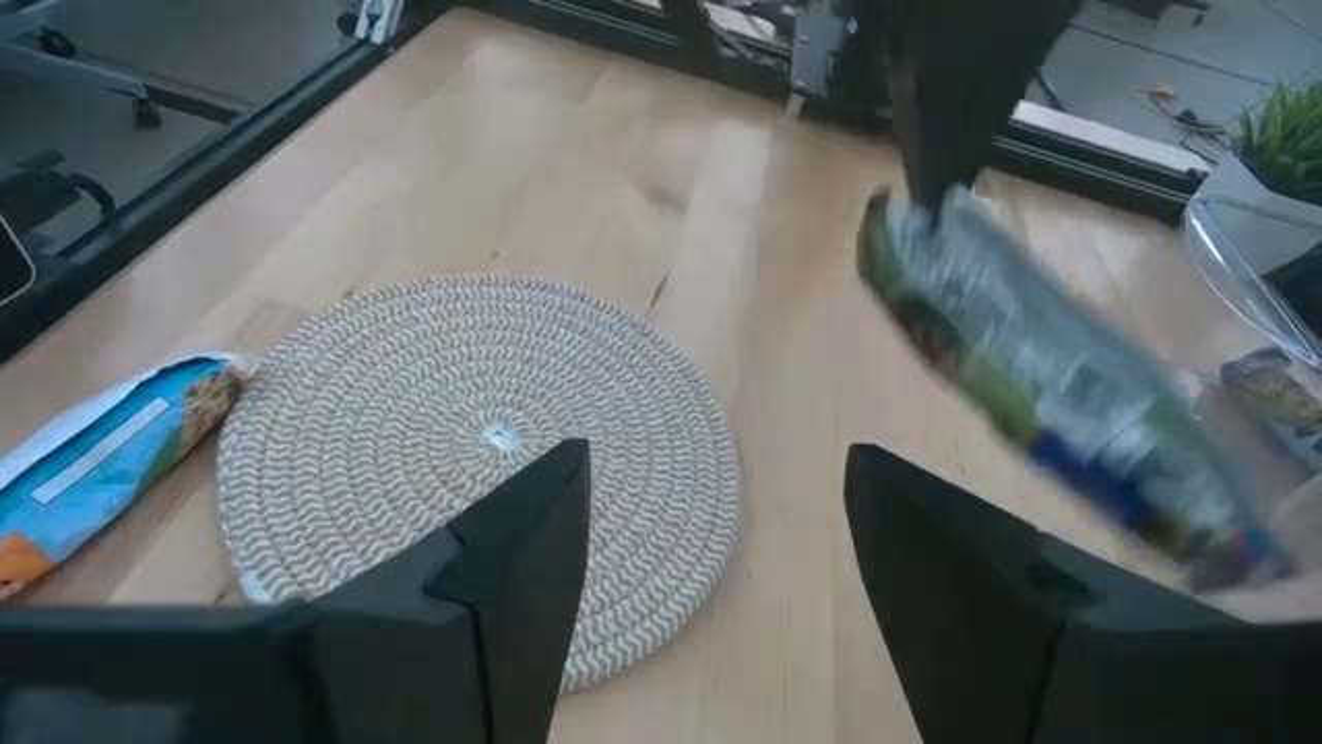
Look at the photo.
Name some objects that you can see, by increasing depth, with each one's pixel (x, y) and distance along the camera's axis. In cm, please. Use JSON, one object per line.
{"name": "snack packet", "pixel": [1079, 401], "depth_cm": 15.9}
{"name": "snack packet", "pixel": [89, 463], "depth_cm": 21.3}
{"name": "round woven placemat", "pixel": [391, 410], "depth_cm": 26.5}
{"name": "clear glass bowl", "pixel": [1228, 240], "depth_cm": 32.8}
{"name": "green potted plant", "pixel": [1256, 215], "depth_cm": 49.9}

